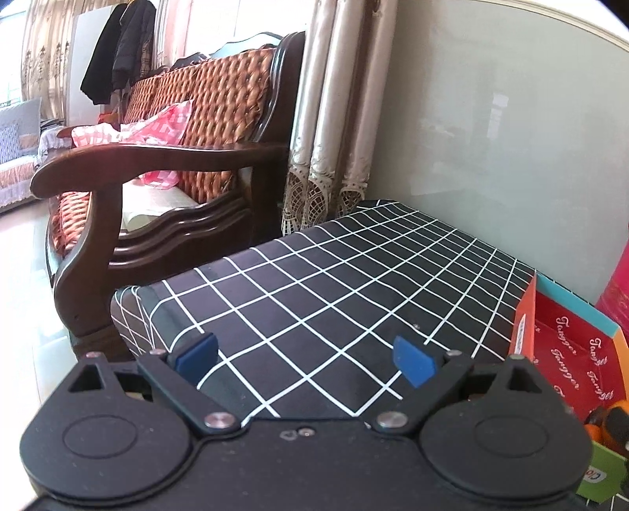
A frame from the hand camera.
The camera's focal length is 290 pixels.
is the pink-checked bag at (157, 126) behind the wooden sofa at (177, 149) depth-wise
Yes

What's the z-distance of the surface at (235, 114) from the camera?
Approximately 67.4 centimeters

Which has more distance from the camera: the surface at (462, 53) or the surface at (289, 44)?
The surface at (289, 44)

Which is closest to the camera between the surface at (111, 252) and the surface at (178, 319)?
The surface at (178, 319)

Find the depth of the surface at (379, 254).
Approximately 38.0 centimeters

